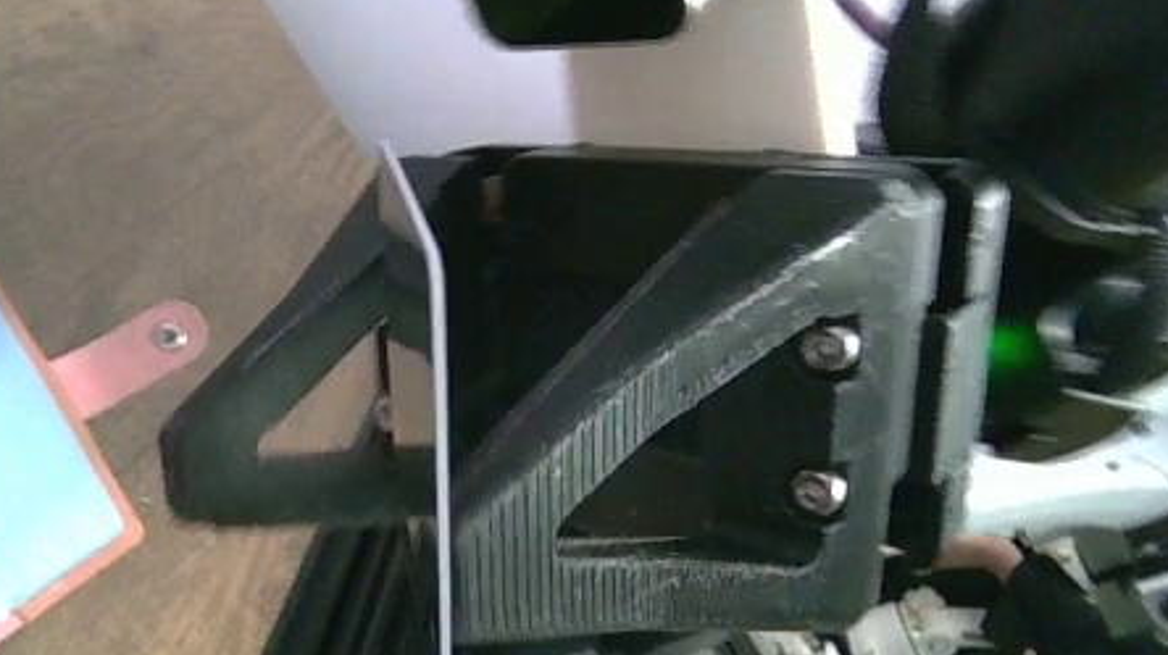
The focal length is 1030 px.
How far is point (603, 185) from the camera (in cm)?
16.4
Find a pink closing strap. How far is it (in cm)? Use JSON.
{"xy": [148, 348], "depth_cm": 34.2}
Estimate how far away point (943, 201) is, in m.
0.145
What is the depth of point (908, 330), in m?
0.139
